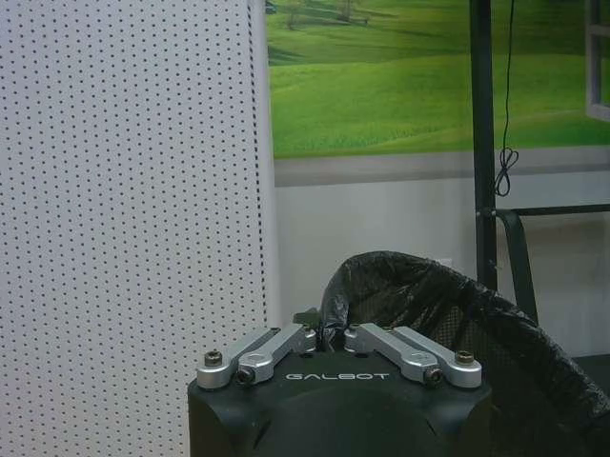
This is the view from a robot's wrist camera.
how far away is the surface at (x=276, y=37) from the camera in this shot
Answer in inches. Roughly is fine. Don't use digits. forty-five inches
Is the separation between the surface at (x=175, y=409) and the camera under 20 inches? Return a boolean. false
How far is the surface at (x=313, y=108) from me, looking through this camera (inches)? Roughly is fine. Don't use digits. forty-five inches
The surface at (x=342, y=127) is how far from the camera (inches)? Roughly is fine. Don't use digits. forty-six inches
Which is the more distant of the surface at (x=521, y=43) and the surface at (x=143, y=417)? the surface at (x=521, y=43)
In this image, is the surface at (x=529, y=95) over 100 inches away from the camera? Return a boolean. false
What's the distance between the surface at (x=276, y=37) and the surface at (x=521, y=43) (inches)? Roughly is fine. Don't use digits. thirty-one inches
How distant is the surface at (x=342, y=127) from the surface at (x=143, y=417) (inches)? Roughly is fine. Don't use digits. thirty-six inches
